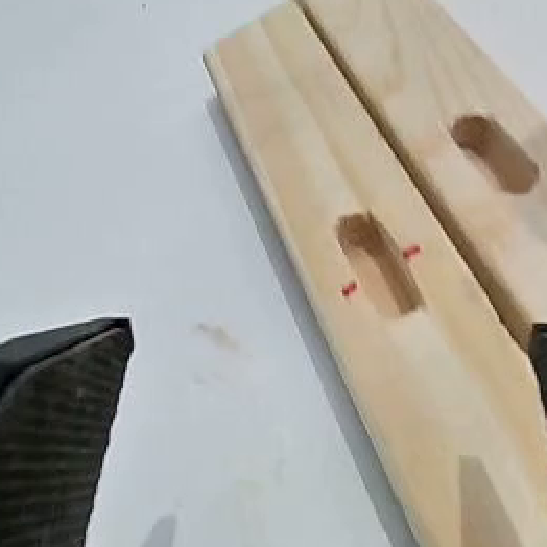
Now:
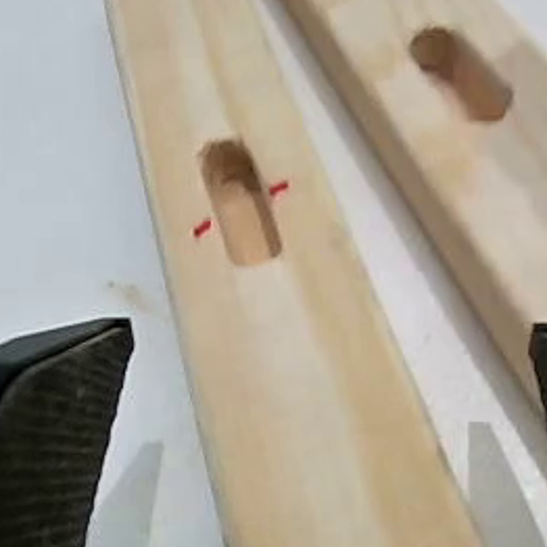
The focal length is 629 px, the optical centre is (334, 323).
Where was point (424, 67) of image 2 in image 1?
[464, 148]
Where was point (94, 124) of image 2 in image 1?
[185, 190]
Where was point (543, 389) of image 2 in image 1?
on the gripper
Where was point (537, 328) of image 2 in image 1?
on the gripper
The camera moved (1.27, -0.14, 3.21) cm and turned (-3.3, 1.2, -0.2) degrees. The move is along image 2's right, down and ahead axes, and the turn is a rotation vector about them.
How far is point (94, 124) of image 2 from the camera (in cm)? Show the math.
Same point in image 1: (185, 190)
Lens distortion: small
With the camera's turn undone = (185, 190) rotated by (3.3, -1.2, 0.2) degrees = (169, 150)
Shift in x = 169 - 94 = 75 px
Pixels from centre = 169 - 334 = -165 px
Depth = (focal length * move right - pixels from centre * move ahead) / shift = (629 * 1.27 - (-165) * 3.21) / 75 = (798.83 - (-529.65)) / 75 = 1328.48 / 75 = 17.7 cm
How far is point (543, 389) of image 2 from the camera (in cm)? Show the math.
Same point in image 1: it moves with the camera, so can't triangulate
Depth ~ 9.6 cm
